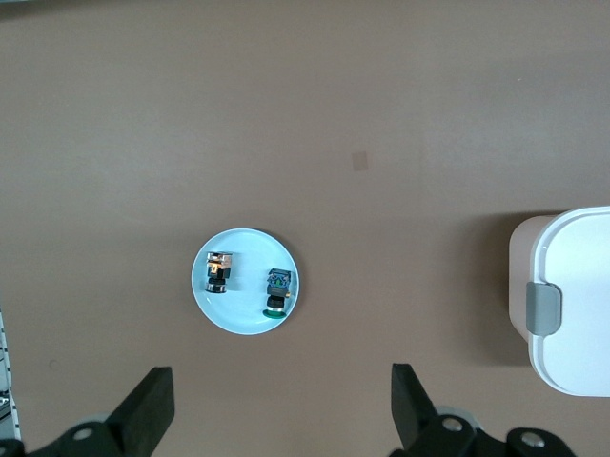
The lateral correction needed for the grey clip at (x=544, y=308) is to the right.
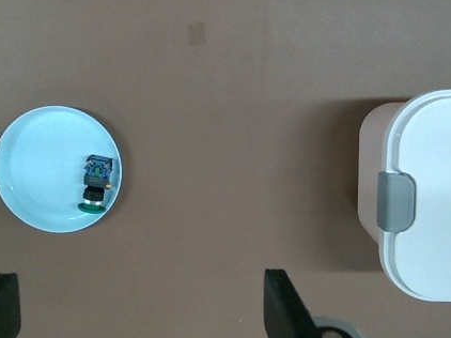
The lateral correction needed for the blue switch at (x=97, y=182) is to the left.
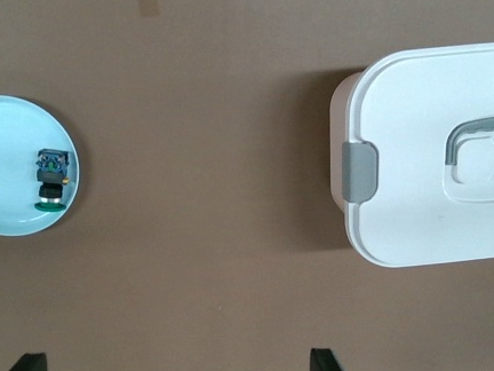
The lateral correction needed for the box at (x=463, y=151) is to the right.
